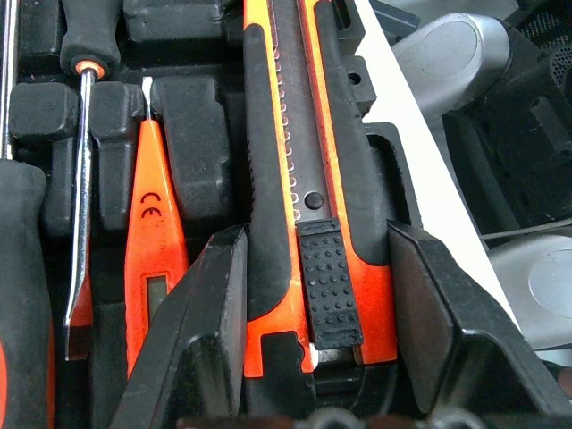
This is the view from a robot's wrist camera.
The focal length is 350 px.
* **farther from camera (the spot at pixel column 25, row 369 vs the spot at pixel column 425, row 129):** The spot at pixel column 425, row 129
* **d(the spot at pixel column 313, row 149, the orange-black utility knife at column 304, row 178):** 10 millimeters
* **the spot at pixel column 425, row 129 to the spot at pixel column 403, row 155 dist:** 43 millimeters
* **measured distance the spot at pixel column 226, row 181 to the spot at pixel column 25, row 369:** 66 millimeters
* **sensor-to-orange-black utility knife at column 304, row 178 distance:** 102 millimeters
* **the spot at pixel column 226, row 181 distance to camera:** 104 millimeters
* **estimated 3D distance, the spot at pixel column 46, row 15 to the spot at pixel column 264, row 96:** 85 millimeters
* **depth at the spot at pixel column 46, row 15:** 122 millimeters
